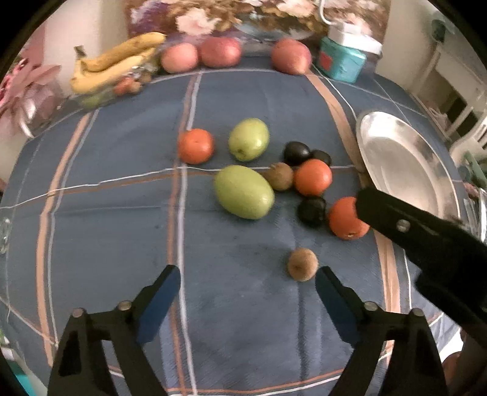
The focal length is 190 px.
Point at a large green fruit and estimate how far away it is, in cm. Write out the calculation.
Position in the image: (242, 191)
Edges: (216, 176), (270, 207)
Size in pixels = √((270 - 216)² + (207 - 176)²) = 62 px
Real size ≈ 5.0 cm
Distance from the camera = focal length · real size / size in pixels = 190 · 5.0 / 62 = 15.3 cm
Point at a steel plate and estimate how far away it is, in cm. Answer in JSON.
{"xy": [401, 153], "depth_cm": 21.5}
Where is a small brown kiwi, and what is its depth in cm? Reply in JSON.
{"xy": [303, 261], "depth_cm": 13.7}
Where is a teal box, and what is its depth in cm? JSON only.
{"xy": [342, 68], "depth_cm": 24.9}
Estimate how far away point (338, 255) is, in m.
0.16
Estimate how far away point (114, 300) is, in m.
0.13
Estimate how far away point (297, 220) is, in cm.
16.6
